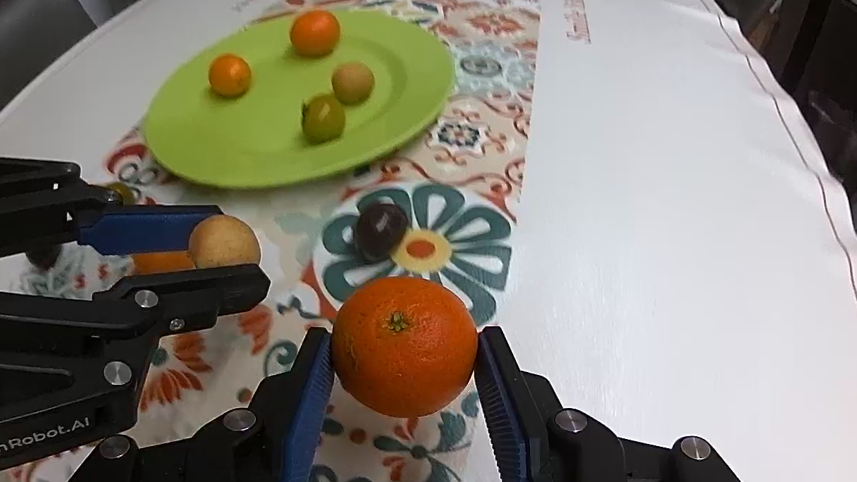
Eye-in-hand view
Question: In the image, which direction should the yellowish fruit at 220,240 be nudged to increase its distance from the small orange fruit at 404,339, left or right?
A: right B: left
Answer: B: left

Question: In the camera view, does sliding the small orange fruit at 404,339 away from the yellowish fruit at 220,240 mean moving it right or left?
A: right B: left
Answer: A: right

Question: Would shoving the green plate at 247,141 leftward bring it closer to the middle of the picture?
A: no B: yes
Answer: A: no

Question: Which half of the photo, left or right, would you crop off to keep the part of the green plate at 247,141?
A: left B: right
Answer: B: right

